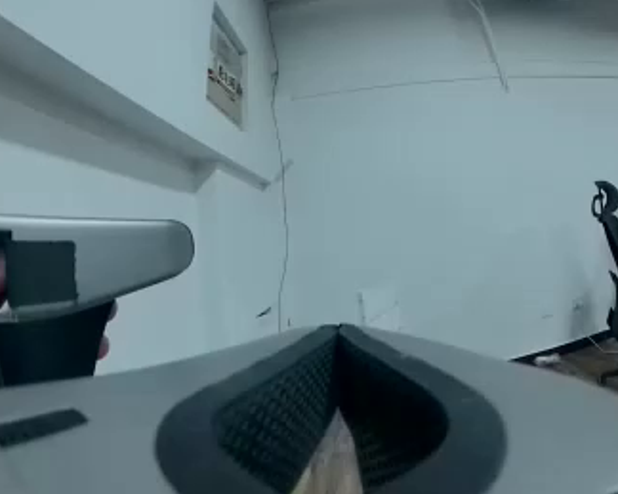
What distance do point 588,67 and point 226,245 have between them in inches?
114.77

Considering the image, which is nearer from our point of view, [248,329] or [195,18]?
[195,18]

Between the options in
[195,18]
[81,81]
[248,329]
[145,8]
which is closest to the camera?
[81,81]

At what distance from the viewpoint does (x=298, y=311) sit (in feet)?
6.138

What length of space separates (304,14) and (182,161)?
1.620 metres

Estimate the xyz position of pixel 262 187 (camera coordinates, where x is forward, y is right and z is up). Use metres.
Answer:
(1.726, -0.291, 0.356)

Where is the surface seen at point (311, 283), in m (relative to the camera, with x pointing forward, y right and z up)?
(1.848, 0.017, -0.232)

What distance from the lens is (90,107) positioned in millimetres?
661

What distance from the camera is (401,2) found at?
1.618 metres

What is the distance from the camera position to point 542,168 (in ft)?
5.015

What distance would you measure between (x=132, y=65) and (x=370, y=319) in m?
1.144

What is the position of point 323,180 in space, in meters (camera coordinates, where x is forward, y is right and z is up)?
(1.807, 0.089, 0.428)

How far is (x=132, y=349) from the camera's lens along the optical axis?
2.809 feet

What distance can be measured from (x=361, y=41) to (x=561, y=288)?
226.0cm

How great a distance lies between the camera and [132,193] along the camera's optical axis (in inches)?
34.84

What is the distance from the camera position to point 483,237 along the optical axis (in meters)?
1.637

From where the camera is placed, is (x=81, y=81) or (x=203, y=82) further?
(x=203, y=82)

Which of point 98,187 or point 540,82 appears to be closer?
point 98,187

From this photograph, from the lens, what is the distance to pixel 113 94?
60.6 cm

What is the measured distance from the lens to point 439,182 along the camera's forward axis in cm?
167.1

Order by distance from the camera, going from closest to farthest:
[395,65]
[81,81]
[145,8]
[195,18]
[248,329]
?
[81,81]
[145,8]
[195,18]
[248,329]
[395,65]

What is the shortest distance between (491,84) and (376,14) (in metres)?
1.016

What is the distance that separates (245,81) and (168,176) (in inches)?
29.73
